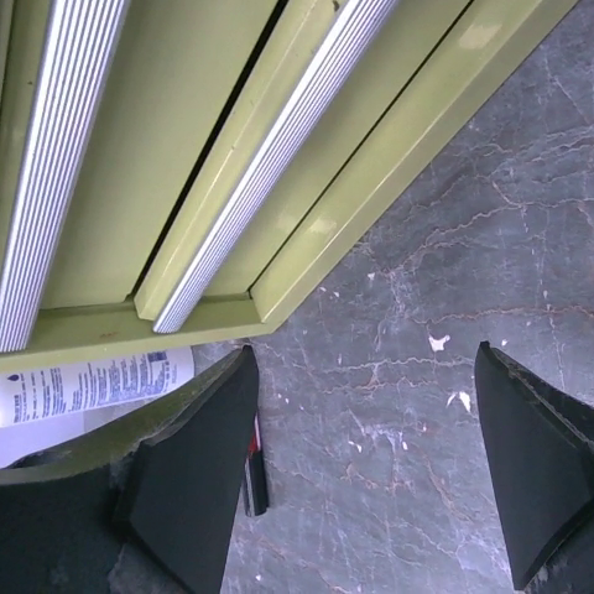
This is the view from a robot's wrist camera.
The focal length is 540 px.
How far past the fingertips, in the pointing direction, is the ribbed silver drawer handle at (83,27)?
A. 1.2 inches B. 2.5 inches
A.
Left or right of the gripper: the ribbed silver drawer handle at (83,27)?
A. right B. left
B.
